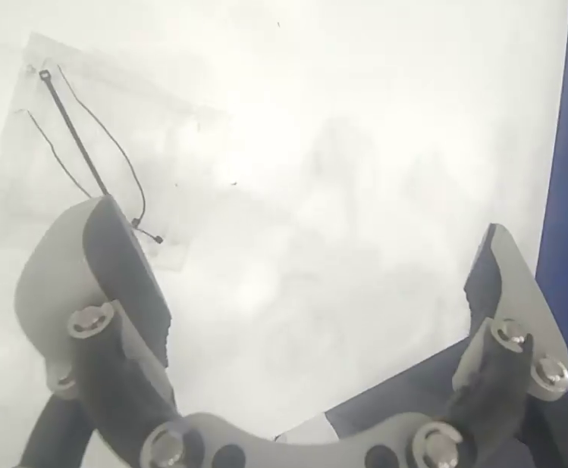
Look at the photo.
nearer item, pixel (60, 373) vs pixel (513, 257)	Pixel (60, 373).
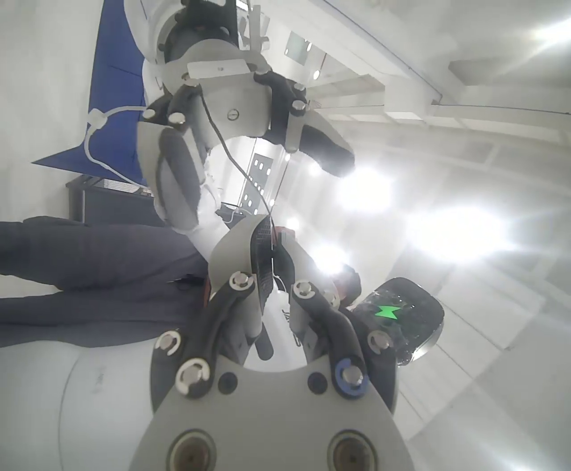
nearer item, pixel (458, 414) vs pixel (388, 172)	Pixel (458, 414).
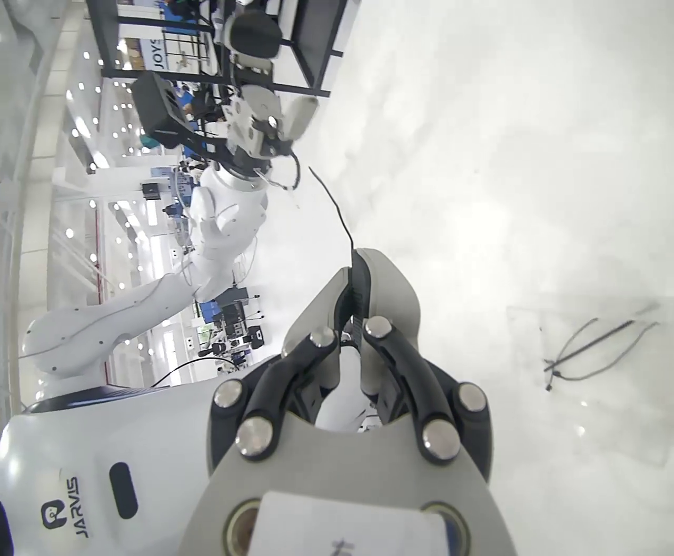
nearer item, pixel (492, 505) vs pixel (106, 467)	Pixel (492, 505).
